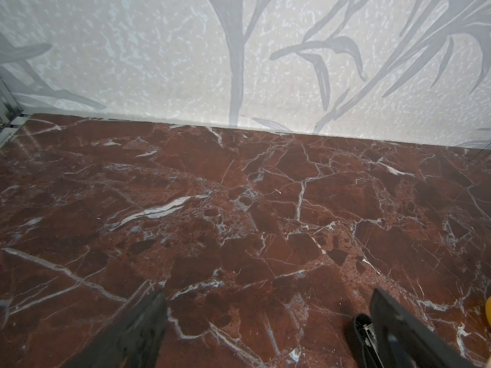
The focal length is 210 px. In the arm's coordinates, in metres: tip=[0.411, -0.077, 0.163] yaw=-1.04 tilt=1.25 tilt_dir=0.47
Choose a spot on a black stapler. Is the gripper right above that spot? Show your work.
Black stapler: pixel (362, 327)
Going straight down, the gripper lands at: (236, 355)
Error right in the image ≈ 0.126 m
Error up in the image ≈ 0.020 m
Image right, in the arm's axes = (cos(yaw), sin(yaw)) = (cos(-1.04), sin(-1.04)) = (0.506, -0.862)
Image up, in the arm's axes = (-sin(yaw), cos(yaw)) = (0.862, 0.506)
Move = error right × image right + error up × image up = 0.126 × (0.506, -0.862) + 0.020 × (0.862, 0.506) = (0.081, -0.098) m
Goal = tip + move = (0.411, -0.077) + (0.081, -0.098) = (0.492, -0.175) m
Distance to move = √(0.081² + (-0.098)²) = 0.127 m
Lined up (within 0.02 m)? 0.127 ≥ 0.02, so no
